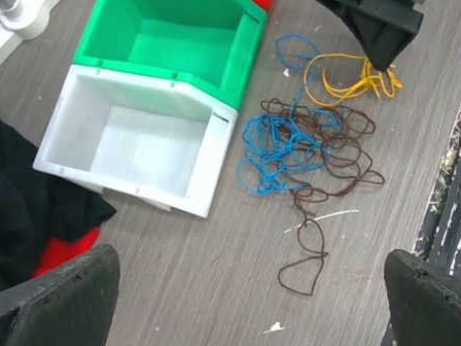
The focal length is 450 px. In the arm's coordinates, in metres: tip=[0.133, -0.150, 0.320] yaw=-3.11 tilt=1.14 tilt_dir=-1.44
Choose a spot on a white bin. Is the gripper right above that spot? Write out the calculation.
White bin: pixel (140, 130)
Where the gripper would land: (319, 295)
Gap right in the image ≈ -0.204 m
Gap up in the image ≈ 0.194 m
Image right, in the arm's axes = (cos(yaw), sin(yaw)) = (cos(-3.11), sin(-3.11)) = (-1.000, -0.032)
Image up, in the arm's axes = (-sin(yaw), cos(yaw)) = (0.032, -1.000)
Move = gap right × image right + gap up × image up = -0.204 × (-1.000, -0.032) + 0.194 × (0.032, -1.000) = (0.210, -0.187) m
Goal = tip + move = (0.133, -0.150) + (0.210, -0.187) = (0.343, -0.337) m
Length of the move = √(0.210² + (-0.187)²) = 0.281 m
Lined up (within 0.02 m)? 0.281 ≥ 0.02, so no
